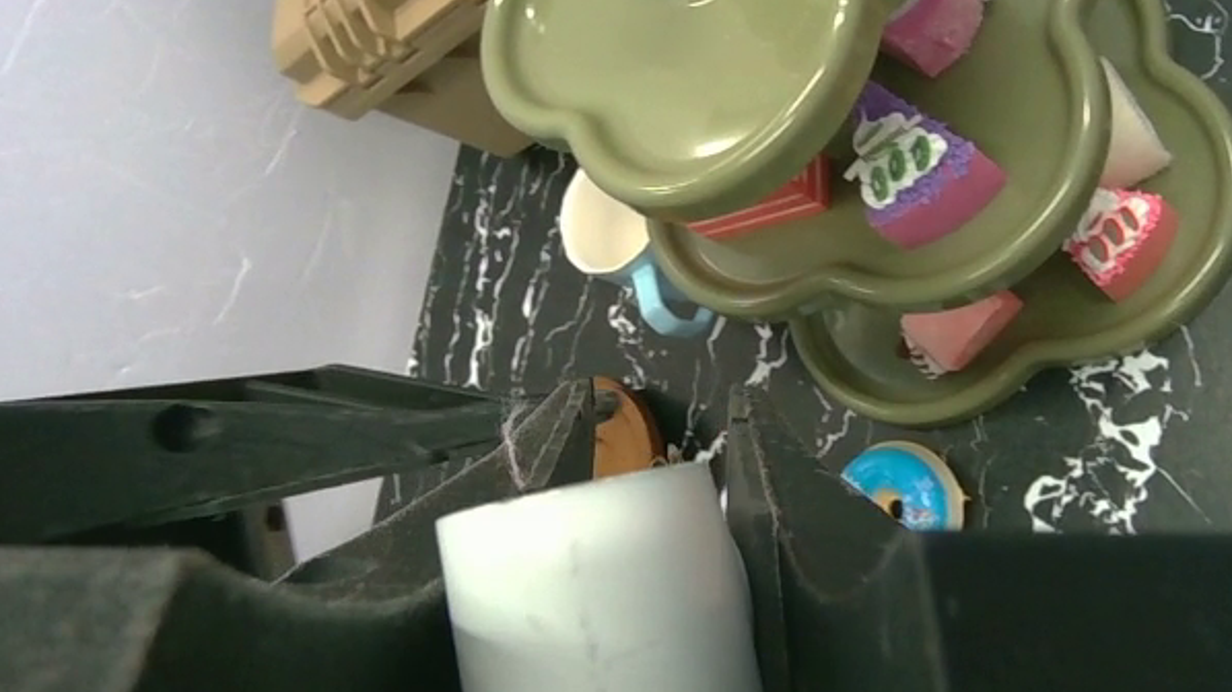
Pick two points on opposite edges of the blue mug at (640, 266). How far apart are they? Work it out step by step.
True size: about 11.6 cm
Edges: (562, 204), (713, 324)
Size in pixels = sqrt((713 - 562)^2 + (324 - 204)^2) = 193 px
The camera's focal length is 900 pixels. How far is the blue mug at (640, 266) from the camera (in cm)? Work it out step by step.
Depth = focal length * true size / size in pixels = 900 * 11.6 / 193 = 54.1 cm
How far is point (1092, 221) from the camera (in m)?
0.41
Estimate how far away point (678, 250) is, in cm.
43.0
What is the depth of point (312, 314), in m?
0.78
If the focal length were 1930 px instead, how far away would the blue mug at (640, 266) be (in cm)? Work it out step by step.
Depth = focal length * true size / size in pixels = 1930 * 11.6 / 193 = 116.0 cm
